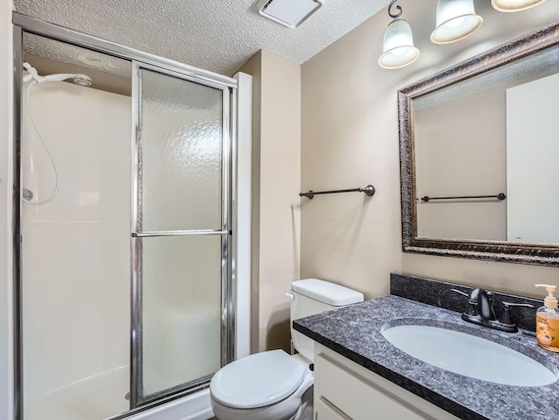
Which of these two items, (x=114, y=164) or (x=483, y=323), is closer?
(x=483, y=323)

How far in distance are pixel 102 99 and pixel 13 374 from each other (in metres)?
1.81

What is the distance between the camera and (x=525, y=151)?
90cm

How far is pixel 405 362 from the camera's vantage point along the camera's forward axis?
0.68 metres

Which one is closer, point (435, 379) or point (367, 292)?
point (435, 379)

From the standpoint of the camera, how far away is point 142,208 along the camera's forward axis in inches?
62.5

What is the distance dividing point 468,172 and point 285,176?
1.11 meters

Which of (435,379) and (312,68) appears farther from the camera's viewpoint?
(312,68)

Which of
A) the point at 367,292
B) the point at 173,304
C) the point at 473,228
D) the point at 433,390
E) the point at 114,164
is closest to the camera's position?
the point at 433,390

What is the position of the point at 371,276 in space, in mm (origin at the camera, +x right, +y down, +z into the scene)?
(490, 353, 1435)

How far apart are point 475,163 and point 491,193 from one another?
132 millimetres

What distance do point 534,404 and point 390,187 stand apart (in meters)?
0.97

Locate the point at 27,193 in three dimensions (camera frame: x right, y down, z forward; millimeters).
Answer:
(-1658, -110, 1886)

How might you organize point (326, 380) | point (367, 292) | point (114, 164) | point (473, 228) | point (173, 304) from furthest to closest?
point (114, 164)
point (173, 304)
point (367, 292)
point (473, 228)
point (326, 380)

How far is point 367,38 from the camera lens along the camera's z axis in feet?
4.91

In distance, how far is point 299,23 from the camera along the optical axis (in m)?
1.54

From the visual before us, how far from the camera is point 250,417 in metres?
1.13

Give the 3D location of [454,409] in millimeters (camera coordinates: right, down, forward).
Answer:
(344, 391, 526)

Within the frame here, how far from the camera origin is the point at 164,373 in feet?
5.45

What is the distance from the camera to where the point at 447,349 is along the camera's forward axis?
36.6 inches

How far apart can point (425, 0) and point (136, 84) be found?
4.97 ft

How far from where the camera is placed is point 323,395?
34.2 inches

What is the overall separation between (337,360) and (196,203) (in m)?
1.29
